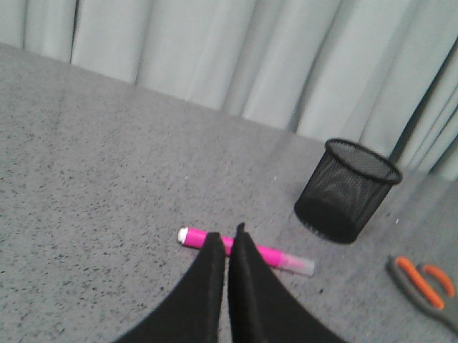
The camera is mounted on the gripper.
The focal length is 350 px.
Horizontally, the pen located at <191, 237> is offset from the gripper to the left.
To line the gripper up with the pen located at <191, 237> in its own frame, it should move 3.1 centimetres to the left and 10.5 centimetres down.
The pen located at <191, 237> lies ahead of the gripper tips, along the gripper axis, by 17.2 centimetres.
